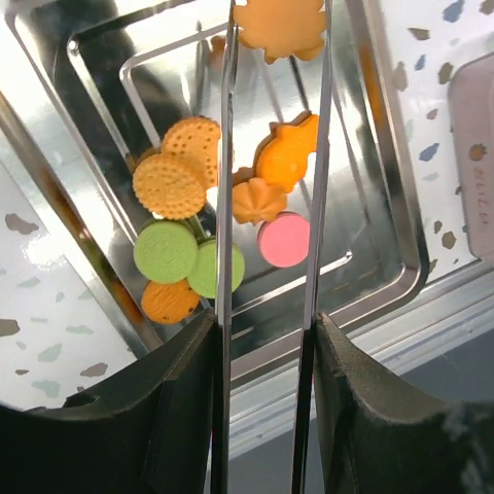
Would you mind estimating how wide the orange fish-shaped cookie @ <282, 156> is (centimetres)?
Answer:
3.0 cm
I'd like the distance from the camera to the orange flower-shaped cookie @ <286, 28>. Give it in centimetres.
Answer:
17.5 cm
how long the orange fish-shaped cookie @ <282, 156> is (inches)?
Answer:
2.3 in
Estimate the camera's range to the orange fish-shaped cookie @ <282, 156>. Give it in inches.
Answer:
10.9 in
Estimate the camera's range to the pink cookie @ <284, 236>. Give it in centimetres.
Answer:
31.2 cm
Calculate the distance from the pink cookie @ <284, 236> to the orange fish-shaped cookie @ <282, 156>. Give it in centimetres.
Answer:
6.4 cm
